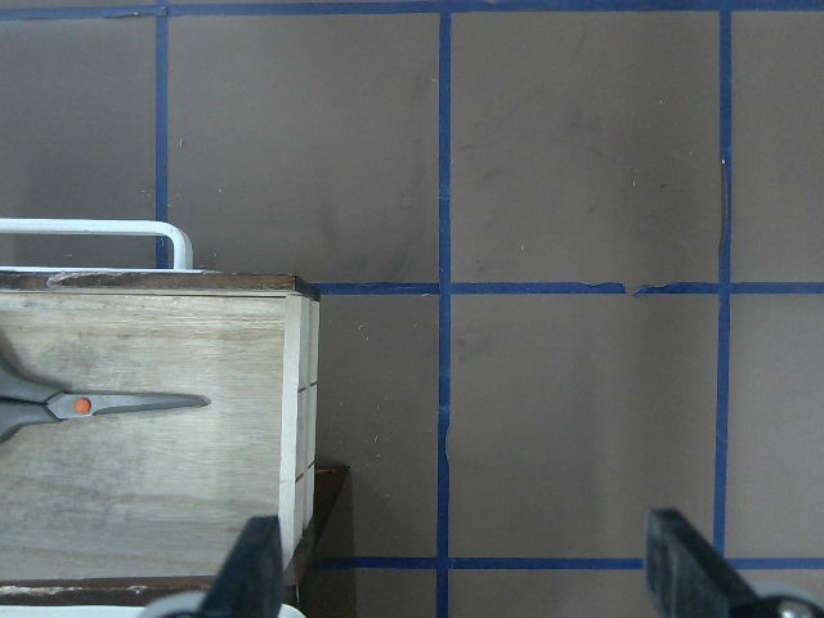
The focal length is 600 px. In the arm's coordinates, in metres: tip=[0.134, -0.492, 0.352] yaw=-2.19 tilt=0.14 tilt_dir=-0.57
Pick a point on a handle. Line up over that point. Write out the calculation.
Handle: pixel (9, 225)
Going straight down, the gripper lands at: (436, 393)
Error right in the picture ≈ -0.269 m
Error up in the picture ≈ 0.124 m
Picture right, in the arm's axes = (cos(yaw), sin(yaw)) = (cos(-2.19), sin(-2.19)) = (-0.580, -0.814)
Picture up, in the arm's axes = (-sin(yaw), cos(yaw)) = (0.814, -0.580)
Move = error right × picture right + error up × picture up = -0.269 × (-0.580, -0.814) + 0.124 × (0.814, -0.580) = (0.257, 0.147) m
Target = tip + move = (0.134, -0.492) + (0.257, 0.147) = (0.391, -0.345) m
Distance to move = √(0.257² + 0.147²) = 0.296 m
Already lined up (within 0.02 m)? 0.296 ≥ 0.02, so no
